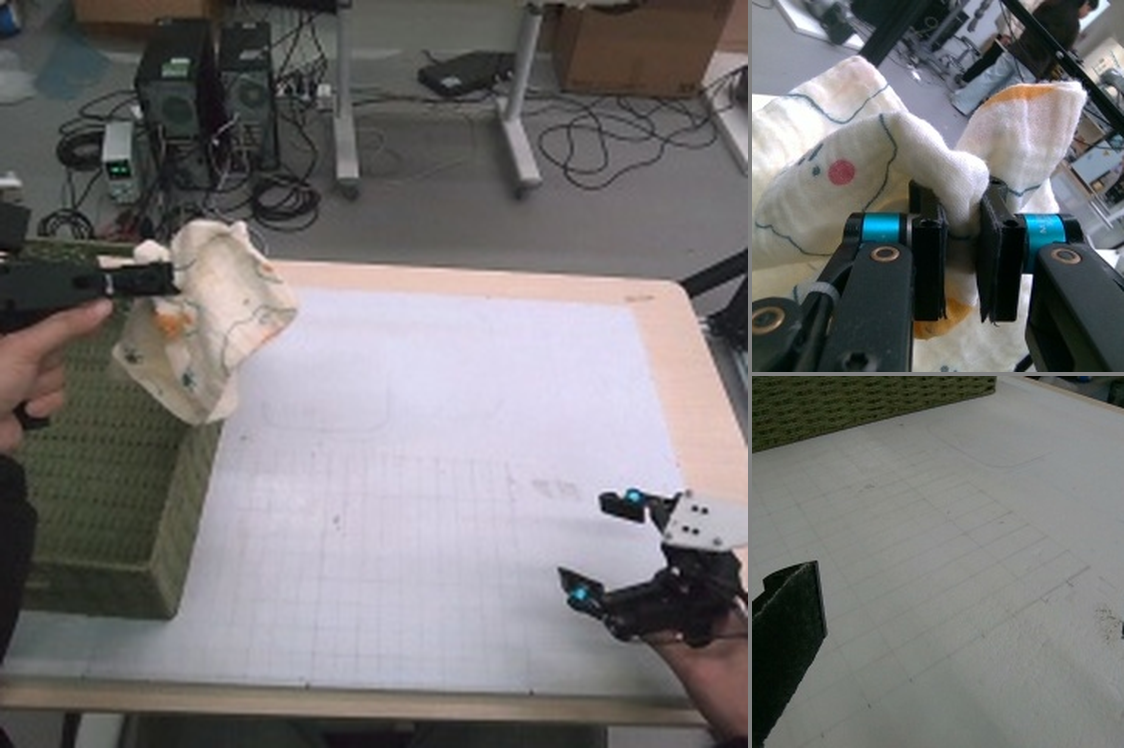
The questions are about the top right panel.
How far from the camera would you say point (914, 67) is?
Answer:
About 326.3 cm.
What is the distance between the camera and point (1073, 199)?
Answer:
About 468.1 cm.
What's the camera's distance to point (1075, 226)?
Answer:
About 8.3 cm.
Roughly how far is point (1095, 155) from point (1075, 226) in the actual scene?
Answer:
About 566.1 cm.
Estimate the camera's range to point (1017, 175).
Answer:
About 11.2 cm.
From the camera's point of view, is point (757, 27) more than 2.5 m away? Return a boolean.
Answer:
False
